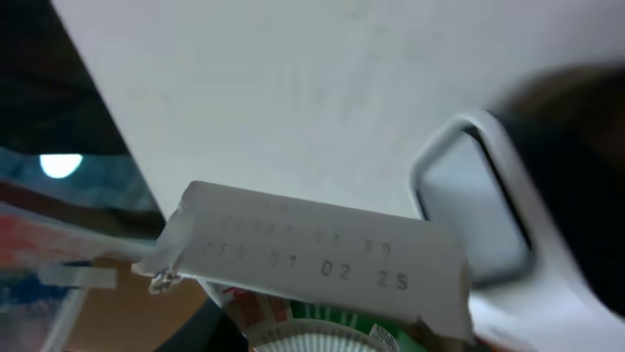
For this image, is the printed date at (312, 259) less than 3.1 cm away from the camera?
No
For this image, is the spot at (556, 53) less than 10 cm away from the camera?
No
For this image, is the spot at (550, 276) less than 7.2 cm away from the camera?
No
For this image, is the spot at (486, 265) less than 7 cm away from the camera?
No
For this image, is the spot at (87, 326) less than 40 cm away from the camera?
No
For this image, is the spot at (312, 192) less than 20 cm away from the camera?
No
